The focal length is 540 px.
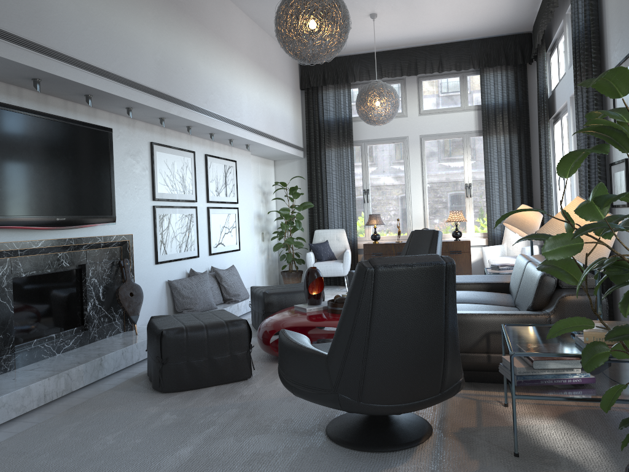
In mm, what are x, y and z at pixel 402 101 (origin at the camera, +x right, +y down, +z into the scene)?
(1240, -1592, 7709)

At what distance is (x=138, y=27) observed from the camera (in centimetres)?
405

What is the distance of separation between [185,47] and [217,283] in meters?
2.32

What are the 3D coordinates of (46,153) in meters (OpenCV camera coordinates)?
(-1.71, -0.38, 3.47)

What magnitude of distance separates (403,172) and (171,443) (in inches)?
231

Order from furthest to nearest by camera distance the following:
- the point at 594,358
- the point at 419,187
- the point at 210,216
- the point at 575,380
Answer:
the point at 419,187 > the point at 210,216 > the point at 575,380 > the point at 594,358

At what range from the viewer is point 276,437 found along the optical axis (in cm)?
242

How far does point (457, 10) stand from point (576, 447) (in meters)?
5.28

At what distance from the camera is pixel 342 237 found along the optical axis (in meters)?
7.68

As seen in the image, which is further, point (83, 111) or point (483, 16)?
point (483, 16)

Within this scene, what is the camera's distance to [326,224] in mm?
7888

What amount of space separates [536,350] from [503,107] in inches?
222

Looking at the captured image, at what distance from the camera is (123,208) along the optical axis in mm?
4411

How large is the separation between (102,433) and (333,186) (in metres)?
5.60

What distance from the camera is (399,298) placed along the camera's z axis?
1.99 m

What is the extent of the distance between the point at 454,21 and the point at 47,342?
5628 millimetres

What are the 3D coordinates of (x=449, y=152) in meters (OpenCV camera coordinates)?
(1.88, -0.85, 7.56)

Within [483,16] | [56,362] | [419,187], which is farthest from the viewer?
[419,187]

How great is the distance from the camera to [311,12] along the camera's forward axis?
364 centimetres

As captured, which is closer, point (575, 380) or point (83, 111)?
point (575, 380)

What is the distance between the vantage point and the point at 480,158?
745 cm

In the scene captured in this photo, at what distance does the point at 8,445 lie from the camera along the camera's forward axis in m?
2.48

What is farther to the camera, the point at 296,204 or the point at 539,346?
the point at 296,204
